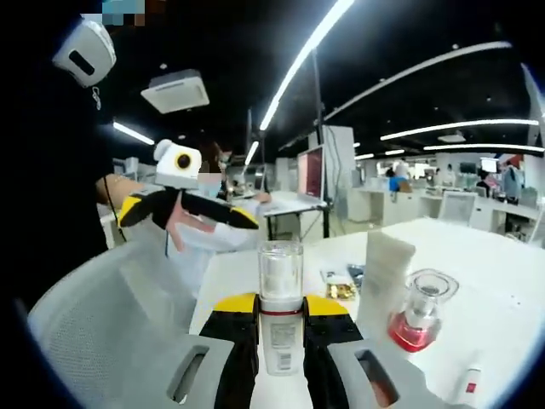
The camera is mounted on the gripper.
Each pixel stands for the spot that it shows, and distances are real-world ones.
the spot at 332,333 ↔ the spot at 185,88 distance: 3.026 m
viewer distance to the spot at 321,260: 0.513 m
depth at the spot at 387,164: 4.706 m
